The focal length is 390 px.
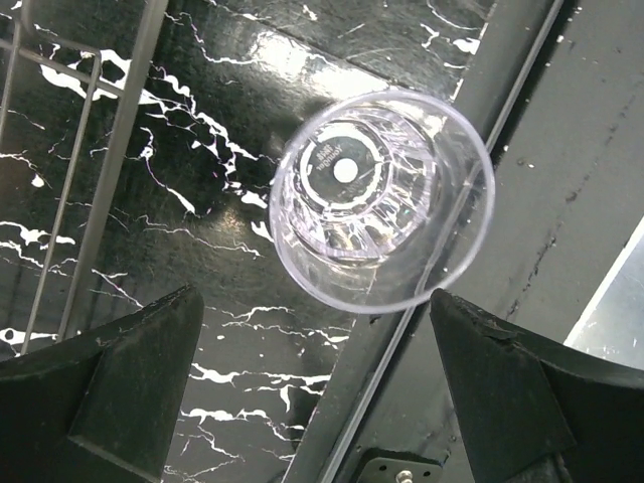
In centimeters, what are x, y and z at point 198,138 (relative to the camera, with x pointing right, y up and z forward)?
(-6.6, 5.6, 20.6)

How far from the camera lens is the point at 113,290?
8.99 inches

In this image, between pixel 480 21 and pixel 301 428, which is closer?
pixel 480 21

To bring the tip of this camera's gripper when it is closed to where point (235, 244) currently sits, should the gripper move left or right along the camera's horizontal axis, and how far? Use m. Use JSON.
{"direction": "left", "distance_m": 0.049}

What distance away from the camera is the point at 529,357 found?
0.270 ft

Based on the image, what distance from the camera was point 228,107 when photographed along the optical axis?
203 mm

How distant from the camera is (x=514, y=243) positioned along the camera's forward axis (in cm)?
25.7

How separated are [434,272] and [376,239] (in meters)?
0.079

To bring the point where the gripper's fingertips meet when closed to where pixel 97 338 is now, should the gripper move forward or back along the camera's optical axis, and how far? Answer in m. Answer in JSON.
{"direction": "back", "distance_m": 0.057}

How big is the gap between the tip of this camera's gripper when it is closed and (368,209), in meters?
0.099

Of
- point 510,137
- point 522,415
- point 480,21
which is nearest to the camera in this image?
point 522,415

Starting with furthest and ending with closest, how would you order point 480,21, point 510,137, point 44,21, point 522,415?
point 510,137, point 480,21, point 44,21, point 522,415

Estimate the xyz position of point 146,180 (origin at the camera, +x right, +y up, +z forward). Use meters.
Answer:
(-0.095, 0.035, 0.210)

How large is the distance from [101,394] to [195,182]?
15.0 cm

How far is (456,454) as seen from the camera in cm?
31.7

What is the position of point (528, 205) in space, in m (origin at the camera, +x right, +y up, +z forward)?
(0.131, 0.025, 0.249)

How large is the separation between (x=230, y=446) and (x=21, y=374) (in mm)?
254

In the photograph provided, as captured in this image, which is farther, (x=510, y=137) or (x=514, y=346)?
(x=510, y=137)

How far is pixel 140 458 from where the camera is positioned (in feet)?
0.325

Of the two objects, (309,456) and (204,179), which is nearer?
(204,179)

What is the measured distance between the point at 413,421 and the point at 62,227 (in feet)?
0.889

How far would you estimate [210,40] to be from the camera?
0.191m

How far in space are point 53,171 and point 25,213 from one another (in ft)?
0.094

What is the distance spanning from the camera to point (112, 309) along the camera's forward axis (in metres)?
0.233

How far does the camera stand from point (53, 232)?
0.212 metres

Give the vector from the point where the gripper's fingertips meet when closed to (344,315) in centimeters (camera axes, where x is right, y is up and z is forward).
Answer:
(1.6, -2.7, 11.1)

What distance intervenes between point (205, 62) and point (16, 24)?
0.272ft
